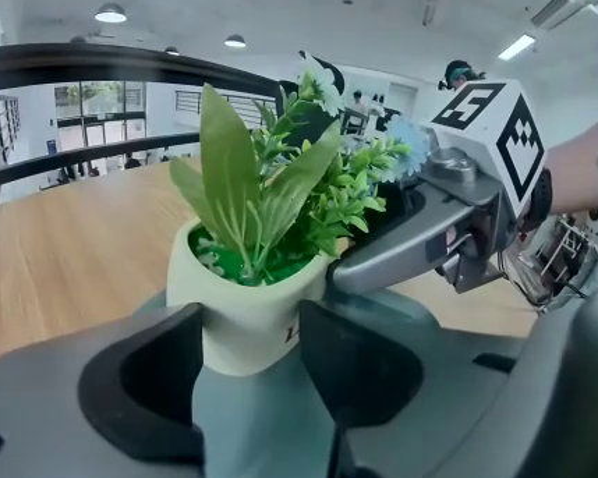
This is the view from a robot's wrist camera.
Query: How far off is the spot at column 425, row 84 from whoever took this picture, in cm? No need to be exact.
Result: Roughly 425 centimetres.
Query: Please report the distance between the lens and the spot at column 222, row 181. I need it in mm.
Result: Roughly 90 millimetres.
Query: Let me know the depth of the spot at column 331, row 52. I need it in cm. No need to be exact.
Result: Roughly 420 centimetres.
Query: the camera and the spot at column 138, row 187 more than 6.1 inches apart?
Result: Yes.
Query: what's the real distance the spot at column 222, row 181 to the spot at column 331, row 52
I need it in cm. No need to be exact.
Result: Roughly 628 centimetres.
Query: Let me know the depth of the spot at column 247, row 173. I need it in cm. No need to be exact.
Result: Roughly 9 centimetres.
